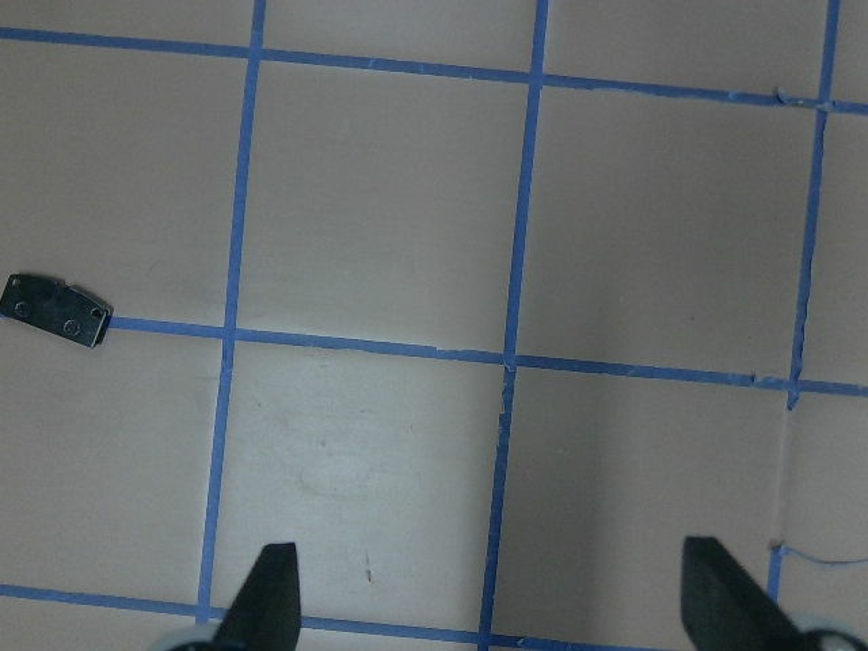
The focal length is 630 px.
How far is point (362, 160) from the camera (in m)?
0.535
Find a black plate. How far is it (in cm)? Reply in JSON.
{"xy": [56, 312], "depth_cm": 52.6}
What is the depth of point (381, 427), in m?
0.535
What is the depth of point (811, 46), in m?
0.533
